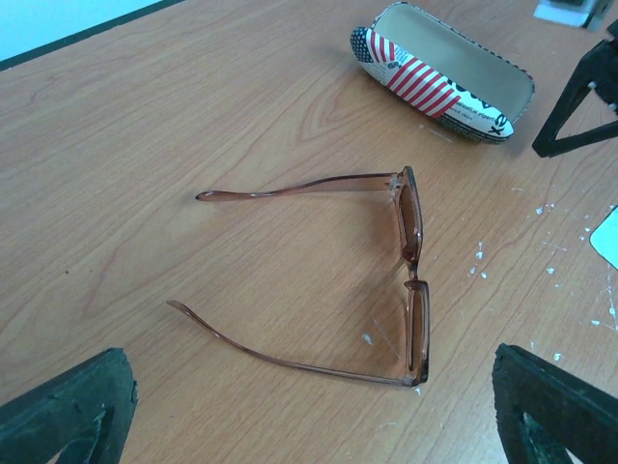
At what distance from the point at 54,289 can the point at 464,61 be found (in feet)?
1.231

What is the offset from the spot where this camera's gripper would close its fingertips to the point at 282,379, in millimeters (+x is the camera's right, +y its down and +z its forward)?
(-15, 51, 128)

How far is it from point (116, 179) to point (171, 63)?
128 millimetres

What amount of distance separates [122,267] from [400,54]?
10.54 inches

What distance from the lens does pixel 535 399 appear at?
76 mm

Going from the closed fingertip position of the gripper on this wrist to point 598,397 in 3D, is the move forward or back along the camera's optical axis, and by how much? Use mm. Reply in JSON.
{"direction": "back", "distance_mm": 30}

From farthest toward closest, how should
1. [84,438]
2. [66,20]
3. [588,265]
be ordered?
[66,20]
[588,265]
[84,438]

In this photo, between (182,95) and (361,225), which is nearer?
(361,225)

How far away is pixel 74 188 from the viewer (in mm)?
257

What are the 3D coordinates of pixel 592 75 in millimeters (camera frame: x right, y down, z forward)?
(204, -112, 266)

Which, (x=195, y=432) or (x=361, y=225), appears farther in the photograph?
(x=361, y=225)

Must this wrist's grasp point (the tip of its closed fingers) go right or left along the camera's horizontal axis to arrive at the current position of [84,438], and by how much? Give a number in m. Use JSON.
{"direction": "left", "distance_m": 0.049}

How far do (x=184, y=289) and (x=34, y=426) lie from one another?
0.586 ft

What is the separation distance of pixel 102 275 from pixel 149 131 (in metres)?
0.119

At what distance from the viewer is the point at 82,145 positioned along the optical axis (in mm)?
274

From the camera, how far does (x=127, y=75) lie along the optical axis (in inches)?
12.32

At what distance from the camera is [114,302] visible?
0.227m

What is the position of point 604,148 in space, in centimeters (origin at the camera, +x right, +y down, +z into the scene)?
(30.0, -8.5, 37.5)

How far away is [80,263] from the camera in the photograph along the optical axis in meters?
0.234

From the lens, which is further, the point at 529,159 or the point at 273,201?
the point at 529,159

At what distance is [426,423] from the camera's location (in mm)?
224

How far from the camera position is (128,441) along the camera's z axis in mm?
195

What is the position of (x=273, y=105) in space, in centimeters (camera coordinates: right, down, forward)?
(-2.8, -11.0, 32.6)

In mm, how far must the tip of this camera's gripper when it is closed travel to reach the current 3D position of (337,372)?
126

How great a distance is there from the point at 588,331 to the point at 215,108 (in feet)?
1.094

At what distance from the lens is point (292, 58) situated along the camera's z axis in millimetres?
358

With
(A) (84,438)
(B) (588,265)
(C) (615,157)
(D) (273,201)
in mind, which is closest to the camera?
(A) (84,438)
